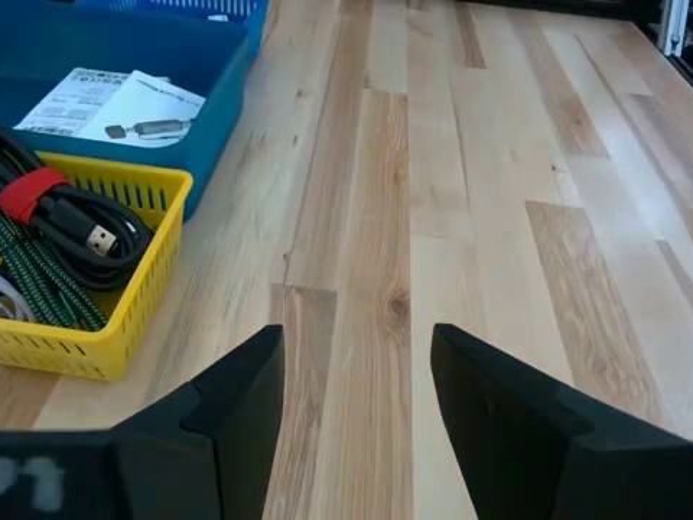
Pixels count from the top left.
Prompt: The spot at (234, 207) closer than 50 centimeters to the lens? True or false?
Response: true

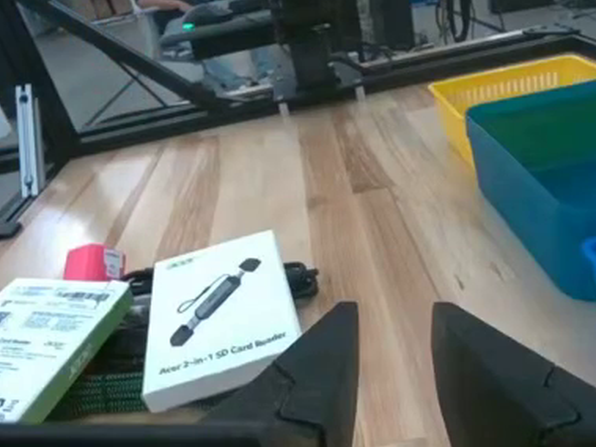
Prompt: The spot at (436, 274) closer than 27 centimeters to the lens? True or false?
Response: false

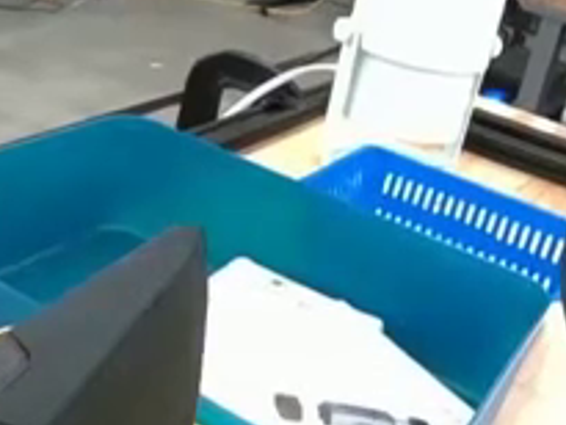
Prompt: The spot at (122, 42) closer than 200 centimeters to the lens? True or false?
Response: false

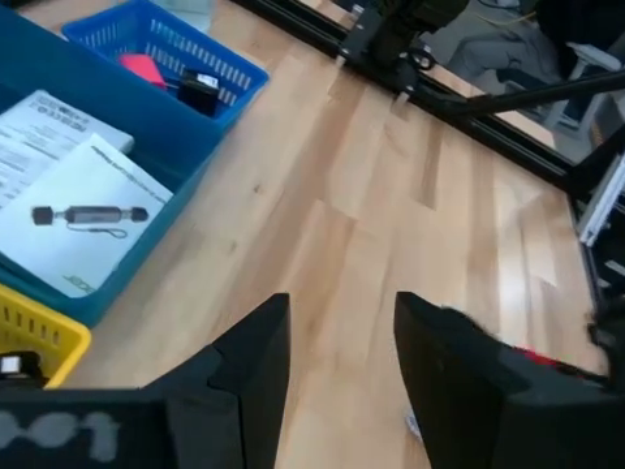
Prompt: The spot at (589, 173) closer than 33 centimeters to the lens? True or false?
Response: false

